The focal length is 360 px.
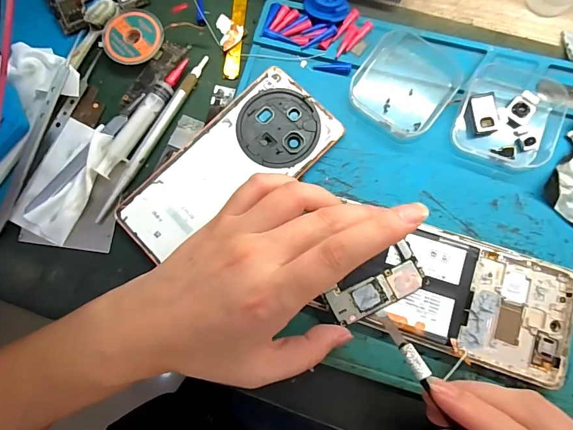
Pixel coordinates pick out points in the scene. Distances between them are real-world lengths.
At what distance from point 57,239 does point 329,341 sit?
19.6cm

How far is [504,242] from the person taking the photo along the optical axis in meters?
0.251

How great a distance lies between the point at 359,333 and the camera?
0.238 m

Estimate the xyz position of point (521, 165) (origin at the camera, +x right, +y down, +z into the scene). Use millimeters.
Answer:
(160, -34, 259)

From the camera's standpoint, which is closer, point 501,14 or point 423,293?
point 423,293

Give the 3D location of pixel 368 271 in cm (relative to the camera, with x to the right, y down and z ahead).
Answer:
(5.3, 3.6, 23.9)

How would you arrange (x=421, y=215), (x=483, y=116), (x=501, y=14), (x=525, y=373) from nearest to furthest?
(x=421, y=215) → (x=525, y=373) → (x=483, y=116) → (x=501, y=14)

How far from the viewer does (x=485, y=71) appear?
26.6 cm

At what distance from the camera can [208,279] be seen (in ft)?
0.620

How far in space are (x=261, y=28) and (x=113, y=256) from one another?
200 mm

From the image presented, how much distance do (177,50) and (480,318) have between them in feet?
0.931

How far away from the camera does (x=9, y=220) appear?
244mm

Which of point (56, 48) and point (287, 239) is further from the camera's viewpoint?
point (56, 48)

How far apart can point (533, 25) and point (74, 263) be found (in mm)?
381

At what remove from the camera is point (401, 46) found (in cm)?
27.2

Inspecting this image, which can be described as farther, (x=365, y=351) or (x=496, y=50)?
(x=496, y=50)

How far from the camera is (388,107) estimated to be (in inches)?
10.42

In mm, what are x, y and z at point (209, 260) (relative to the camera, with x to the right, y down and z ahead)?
(-42, 25, 196)

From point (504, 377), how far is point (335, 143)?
18.3 centimetres

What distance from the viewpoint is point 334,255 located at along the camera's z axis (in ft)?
0.569

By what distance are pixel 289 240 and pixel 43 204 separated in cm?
18.2

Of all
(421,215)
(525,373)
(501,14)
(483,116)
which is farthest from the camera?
(501,14)

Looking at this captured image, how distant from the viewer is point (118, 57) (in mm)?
260
